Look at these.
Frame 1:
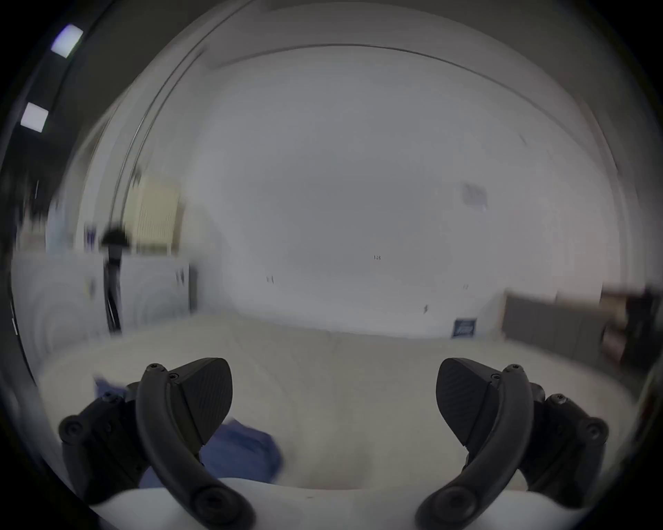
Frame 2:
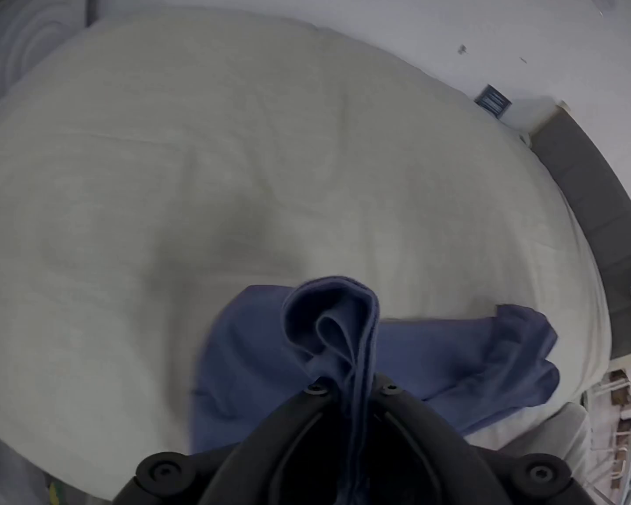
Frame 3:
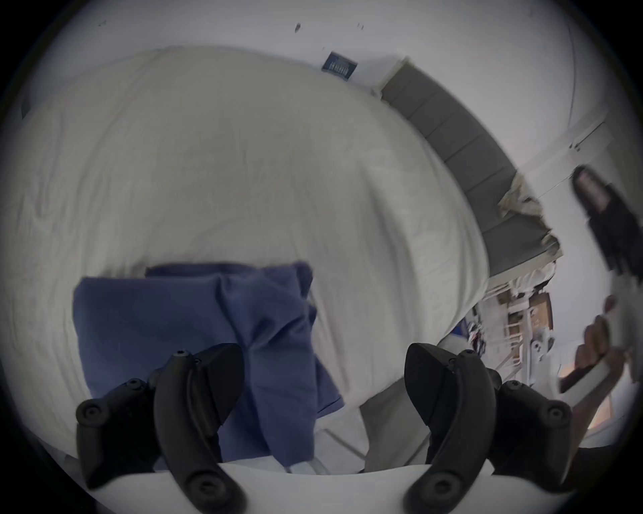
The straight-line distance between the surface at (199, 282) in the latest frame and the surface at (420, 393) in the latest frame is 18.4 cm.
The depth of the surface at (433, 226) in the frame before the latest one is 33.6 cm.
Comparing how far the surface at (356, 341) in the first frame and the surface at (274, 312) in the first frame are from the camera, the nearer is the surface at (356, 341) in the first frame.
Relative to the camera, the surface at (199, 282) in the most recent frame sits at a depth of 15.0 cm.
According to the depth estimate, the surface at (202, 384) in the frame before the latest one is 17.2 cm from the camera.
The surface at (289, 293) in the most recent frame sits 18.5 cm from the camera.
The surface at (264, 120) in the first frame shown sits 122.8 cm from the camera.
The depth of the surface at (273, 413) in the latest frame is 13.8 cm.
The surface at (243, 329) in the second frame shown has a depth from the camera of 19.7 cm.
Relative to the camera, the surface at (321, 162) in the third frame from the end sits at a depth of 118.2 cm.
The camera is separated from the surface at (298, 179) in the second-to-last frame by 28.9 cm.
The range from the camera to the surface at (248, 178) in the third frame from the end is 123.2 cm.
